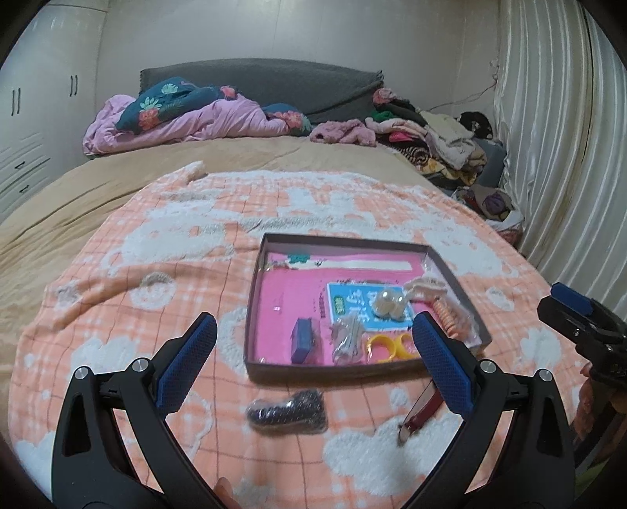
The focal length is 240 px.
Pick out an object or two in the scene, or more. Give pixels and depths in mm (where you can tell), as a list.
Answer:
- clear bag [289,410]
- small blue box [302,338]: 233 mm

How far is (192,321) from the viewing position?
262 millimetres

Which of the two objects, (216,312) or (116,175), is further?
(116,175)

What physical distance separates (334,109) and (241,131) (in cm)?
92.5

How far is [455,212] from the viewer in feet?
2.214

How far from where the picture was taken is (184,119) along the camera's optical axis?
3.605 ft

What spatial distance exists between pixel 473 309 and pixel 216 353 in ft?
1.139

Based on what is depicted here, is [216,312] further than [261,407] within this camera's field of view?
Yes

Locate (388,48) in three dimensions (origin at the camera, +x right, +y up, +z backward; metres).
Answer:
(0.706, 1.867, -1.580)

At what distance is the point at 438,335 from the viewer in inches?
3.41

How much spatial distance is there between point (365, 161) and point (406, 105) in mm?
1127

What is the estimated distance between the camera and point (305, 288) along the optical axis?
0.338 metres

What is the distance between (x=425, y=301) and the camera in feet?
1.100

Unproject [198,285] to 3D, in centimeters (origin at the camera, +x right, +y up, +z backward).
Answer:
(-15.8, -5.1, -30.7)

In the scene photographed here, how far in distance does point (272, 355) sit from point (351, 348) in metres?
0.086

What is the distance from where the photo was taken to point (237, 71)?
1525 mm

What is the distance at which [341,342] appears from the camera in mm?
248

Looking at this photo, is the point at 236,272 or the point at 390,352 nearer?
the point at 390,352
